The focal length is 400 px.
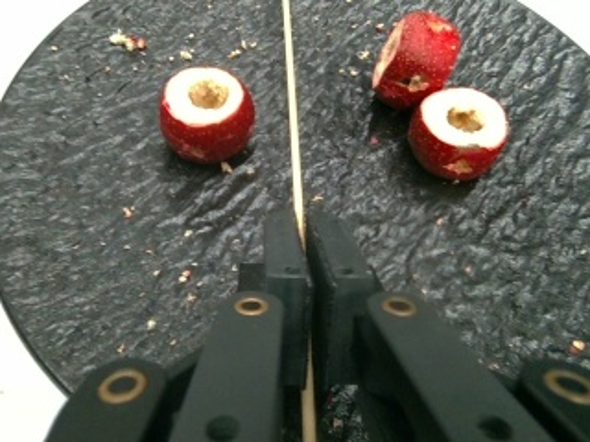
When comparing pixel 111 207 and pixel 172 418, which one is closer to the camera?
pixel 172 418

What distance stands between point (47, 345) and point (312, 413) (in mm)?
61

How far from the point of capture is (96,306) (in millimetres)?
96

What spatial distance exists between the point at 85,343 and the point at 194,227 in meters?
0.044

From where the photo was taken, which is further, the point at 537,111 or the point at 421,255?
the point at 537,111

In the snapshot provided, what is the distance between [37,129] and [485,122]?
0.141 metres

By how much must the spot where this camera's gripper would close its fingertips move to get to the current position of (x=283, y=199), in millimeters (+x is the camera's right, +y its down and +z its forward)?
(-3, -14, 15)

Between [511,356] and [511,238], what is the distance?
0.125 ft

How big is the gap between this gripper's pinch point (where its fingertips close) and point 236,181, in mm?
32

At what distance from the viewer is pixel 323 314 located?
81 mm

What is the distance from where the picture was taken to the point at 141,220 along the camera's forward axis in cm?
11.5

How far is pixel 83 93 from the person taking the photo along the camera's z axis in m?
0.131

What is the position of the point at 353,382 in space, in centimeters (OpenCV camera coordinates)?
(1.1, 3.2, 8.0)

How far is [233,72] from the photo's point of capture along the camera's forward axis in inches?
6.04

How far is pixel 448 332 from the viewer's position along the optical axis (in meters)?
0.065

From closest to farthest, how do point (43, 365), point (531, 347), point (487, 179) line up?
point (43, 365) < point (531, 347) < point (487, 179)

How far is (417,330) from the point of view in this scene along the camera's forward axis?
0.065 meters

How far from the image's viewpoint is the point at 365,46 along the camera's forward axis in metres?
0.167

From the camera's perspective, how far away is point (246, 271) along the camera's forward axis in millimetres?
87

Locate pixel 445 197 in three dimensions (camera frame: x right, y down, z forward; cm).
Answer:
(4.9, -0.8, 13.5)

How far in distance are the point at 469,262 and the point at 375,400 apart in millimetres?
66

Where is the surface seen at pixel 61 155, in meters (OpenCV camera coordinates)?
(-0.072, -0.020, 0.117)

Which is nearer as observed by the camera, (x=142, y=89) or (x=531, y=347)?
(x=531, y=347)

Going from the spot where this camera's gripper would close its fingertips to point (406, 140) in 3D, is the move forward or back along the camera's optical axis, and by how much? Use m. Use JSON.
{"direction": "forward", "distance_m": 0.033}

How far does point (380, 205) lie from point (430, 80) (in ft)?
0.147

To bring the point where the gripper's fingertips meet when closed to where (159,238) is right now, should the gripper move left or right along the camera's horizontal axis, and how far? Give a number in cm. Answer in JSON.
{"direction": "left", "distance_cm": 3.8}

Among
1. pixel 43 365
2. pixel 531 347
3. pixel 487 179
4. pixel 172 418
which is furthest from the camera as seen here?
pixel 487 179
